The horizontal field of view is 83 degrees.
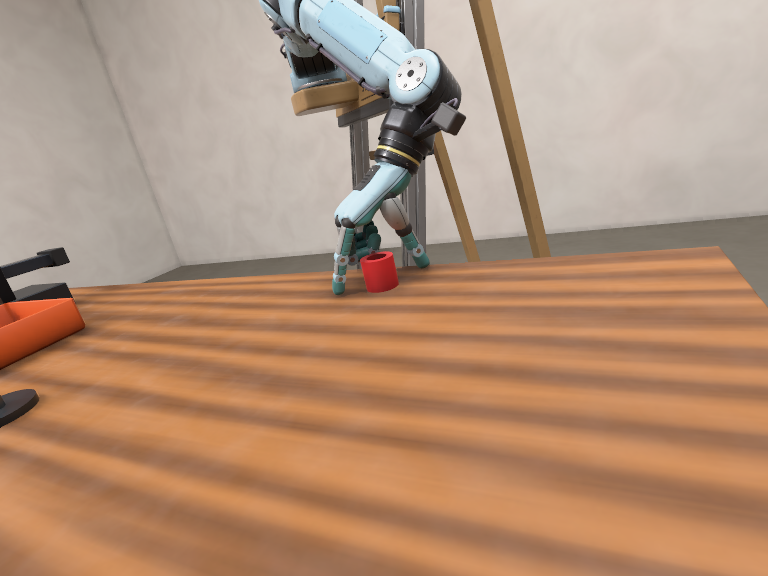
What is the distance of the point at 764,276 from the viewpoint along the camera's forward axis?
2.099 meters

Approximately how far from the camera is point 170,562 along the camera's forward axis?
0.720ft

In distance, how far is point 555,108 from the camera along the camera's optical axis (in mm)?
3135

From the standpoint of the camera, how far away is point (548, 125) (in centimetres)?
319.5

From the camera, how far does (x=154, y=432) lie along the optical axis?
0.338 meters

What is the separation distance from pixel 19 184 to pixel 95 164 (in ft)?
2.505

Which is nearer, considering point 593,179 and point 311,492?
point 311,492

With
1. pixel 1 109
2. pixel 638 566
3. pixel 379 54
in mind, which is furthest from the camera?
pixel 1 109

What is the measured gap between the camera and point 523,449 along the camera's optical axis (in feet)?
0.794

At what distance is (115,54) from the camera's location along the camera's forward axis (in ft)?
15.033

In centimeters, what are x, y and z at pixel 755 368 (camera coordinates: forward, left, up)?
(26.5, -22.9, -5.0)

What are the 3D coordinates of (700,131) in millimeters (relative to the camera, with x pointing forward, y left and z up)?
(2850, -2097, 1037)

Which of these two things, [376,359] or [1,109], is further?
[1,109]

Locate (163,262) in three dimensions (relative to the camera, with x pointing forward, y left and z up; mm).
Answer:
(5235, 2683, 310)

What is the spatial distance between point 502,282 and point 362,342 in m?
0.178

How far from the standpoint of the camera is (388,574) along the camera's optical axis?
7.46 inches

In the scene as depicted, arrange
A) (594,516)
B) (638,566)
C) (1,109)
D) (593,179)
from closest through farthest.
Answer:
(638,566)
(594,516)
(593,179)
(1,109)

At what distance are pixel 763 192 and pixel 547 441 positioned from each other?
3.616m

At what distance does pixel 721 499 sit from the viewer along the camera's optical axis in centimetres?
19.0

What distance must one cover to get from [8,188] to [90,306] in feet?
14.170

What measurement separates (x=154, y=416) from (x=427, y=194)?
359.0 cm

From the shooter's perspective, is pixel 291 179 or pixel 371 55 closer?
pixel 371 55

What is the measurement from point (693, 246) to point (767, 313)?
283.2 cm
